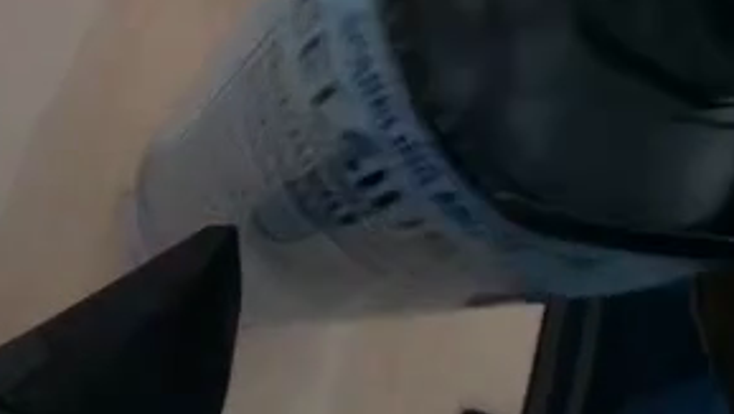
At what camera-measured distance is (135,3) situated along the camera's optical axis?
227mm

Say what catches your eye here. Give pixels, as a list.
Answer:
- can (351,171)

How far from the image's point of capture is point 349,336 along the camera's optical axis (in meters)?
0.24

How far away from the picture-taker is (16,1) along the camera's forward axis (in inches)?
8.42

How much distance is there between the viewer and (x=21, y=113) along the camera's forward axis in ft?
0.69

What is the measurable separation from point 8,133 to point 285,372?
95mm

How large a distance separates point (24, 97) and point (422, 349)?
13.0cm

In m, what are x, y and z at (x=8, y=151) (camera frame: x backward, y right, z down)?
(-0.208, -0.089, -0.014)

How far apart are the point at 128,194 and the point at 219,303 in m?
0.13

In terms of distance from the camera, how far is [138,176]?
0.21 m

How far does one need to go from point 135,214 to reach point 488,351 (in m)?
0.11

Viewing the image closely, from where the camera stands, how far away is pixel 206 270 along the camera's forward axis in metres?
0.09

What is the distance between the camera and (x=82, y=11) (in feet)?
0.72

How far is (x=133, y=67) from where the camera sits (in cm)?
22.4

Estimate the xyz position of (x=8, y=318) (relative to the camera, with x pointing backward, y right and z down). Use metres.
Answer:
(-0.203, -0.085, 0.026)
